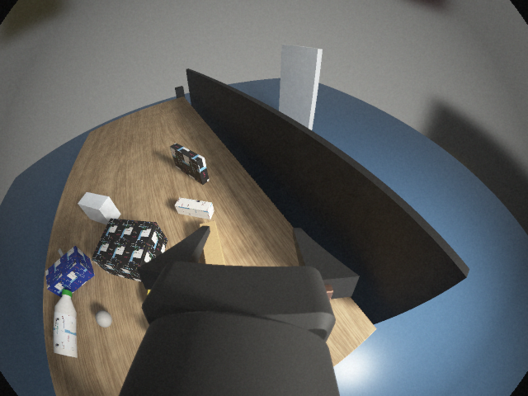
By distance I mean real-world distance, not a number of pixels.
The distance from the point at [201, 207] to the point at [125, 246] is 20.7 centimetres.
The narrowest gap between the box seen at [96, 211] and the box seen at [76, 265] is 11.9 centimetres.
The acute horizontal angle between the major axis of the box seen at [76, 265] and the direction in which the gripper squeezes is 47°.
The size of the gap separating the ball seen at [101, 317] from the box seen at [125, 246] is 9.4 centimetres.
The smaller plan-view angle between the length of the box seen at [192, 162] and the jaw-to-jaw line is 37°.
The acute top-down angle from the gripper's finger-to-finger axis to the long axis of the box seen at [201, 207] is 10°.
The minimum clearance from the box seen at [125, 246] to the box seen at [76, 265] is 5.2 centimetres.
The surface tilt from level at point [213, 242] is 0°.
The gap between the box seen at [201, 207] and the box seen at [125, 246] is 8.4 centimetres.
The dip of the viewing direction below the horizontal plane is 46°.
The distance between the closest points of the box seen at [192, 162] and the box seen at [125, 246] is 20.4 centimetres.
